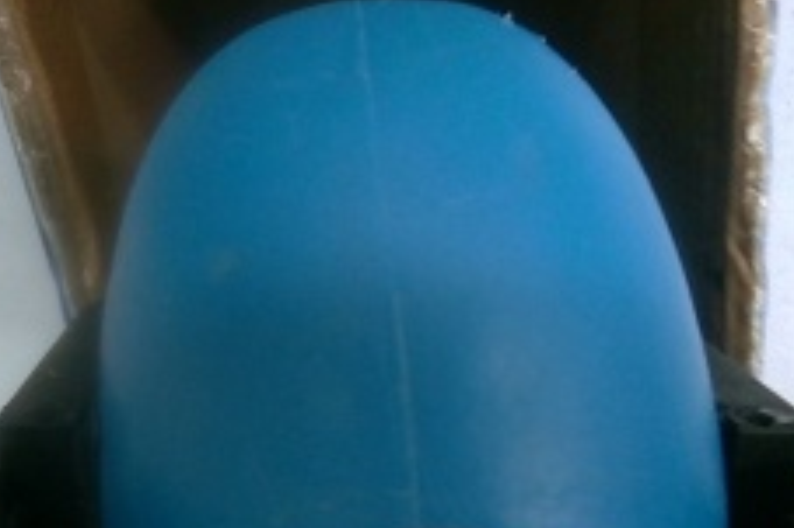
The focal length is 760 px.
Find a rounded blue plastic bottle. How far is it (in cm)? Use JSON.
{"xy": [403, 361], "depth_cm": 6.7}
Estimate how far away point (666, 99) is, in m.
0.116
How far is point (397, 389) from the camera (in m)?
0.066
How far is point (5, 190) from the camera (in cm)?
27.7
